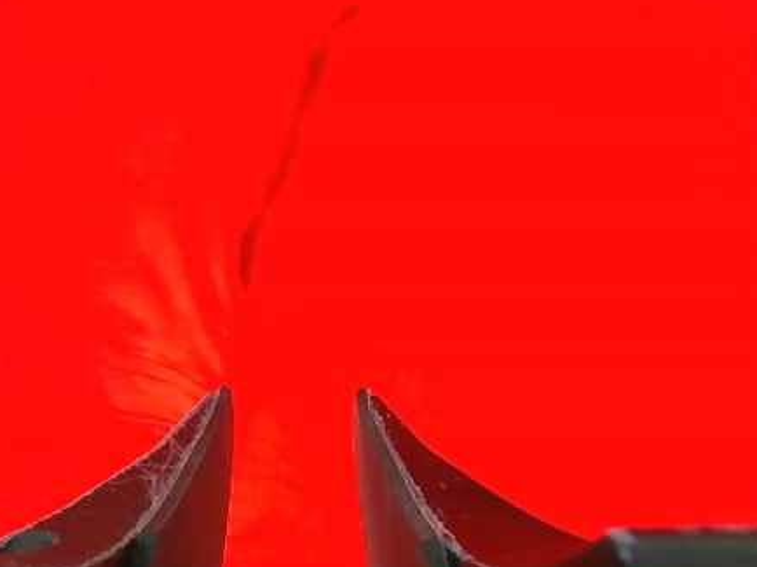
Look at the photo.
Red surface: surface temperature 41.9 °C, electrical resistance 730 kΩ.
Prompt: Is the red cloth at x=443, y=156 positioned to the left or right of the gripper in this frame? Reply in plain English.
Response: Right, as far as I can tell.

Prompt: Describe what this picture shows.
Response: Two dark gripper fingers point toward a bright red surface that has a thin darker streak and some shiny creases on it.

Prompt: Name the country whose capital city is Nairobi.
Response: Nairobi is the capital of Kenya.

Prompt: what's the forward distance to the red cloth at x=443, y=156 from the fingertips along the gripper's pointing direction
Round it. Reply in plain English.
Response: Close to 6cm.

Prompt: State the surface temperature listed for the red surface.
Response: The red surface's listed temperature is 41.9 °C.

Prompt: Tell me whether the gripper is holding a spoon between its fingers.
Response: No, it isn't.

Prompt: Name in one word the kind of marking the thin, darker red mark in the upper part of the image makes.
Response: Streak

